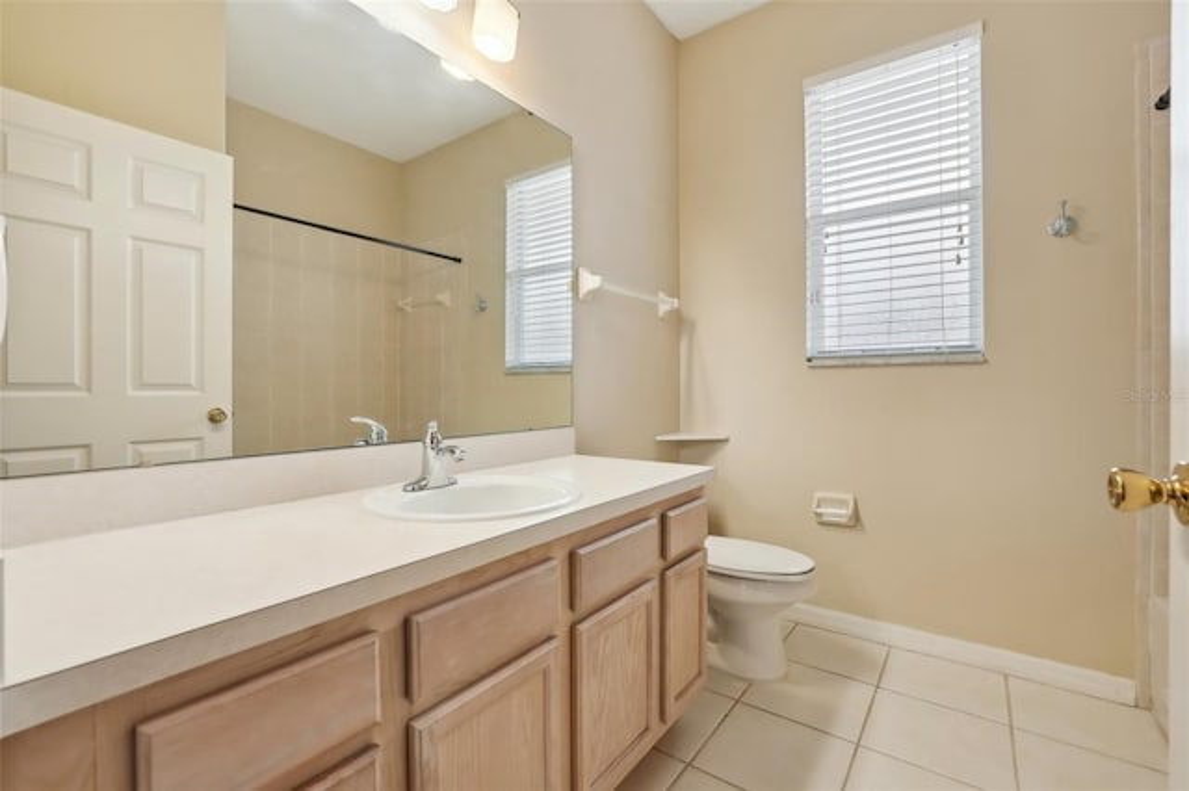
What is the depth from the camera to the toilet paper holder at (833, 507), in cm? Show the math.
Opposite edges: (812, 510), (858, 510)
Real span parallel to the image plane ≈ 19.7 cm
Apparent span = 858 - 812 = 46 px
Focal length ≈ 520 px
Distance = focal length × real span / apparent span = 520 × 19.7 / 46 = 222.7 cm
